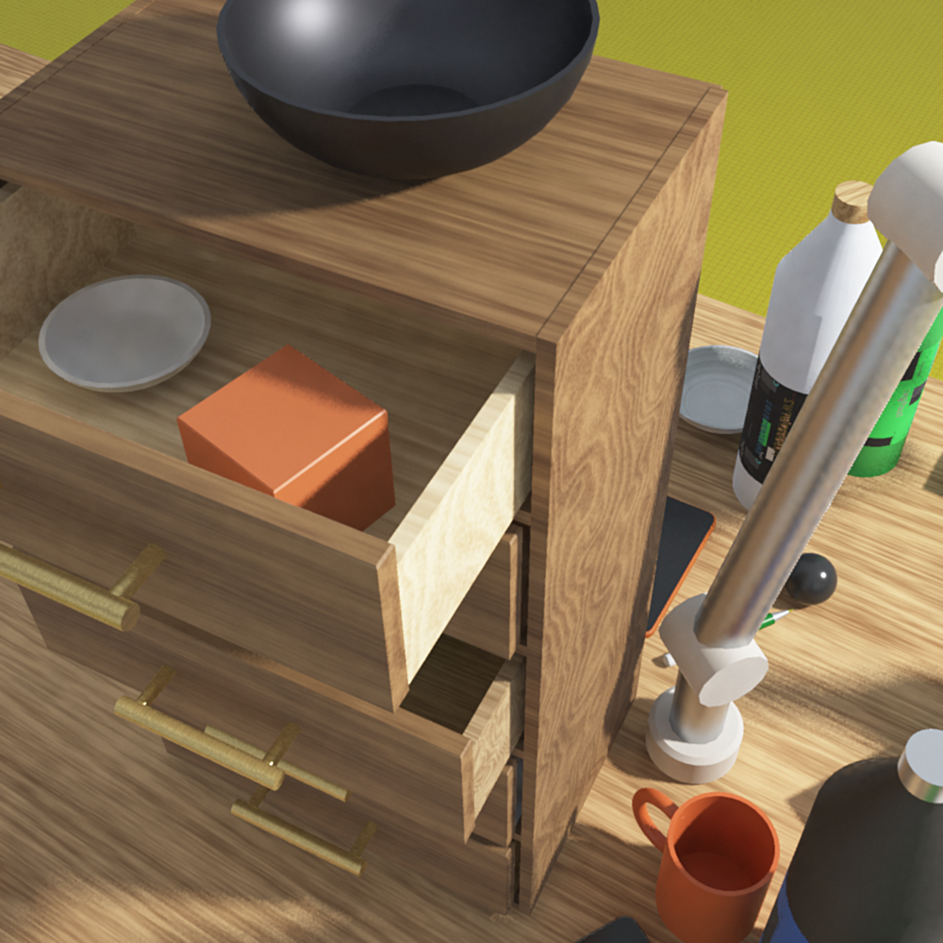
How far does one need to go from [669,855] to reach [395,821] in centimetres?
17.7

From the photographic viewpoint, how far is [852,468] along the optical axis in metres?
1.112

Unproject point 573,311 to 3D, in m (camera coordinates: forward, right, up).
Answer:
(0.480, 0.039, 0.061)

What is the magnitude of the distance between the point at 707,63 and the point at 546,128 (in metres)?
2.642

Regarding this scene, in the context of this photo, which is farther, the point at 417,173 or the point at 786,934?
the point at 786,934

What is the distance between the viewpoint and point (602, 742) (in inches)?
35.10

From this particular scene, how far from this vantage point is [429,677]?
73.0 centimetres

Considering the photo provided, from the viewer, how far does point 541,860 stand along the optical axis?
824 mm

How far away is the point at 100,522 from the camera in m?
0.483

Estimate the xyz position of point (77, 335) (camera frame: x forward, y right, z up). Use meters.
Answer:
(0.615, -0.193, 0.067)

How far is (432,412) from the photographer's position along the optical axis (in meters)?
0.586

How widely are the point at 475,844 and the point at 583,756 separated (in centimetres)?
9.8

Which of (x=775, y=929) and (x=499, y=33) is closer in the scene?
(x=499, y=33)

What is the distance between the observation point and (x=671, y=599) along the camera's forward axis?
1.023 metres

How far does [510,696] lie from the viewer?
25.70 inches

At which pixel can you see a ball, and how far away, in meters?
(812, 580), 0.996 meters

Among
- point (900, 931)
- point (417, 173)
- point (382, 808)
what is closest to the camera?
point (417, 173)

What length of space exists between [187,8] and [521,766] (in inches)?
17.96
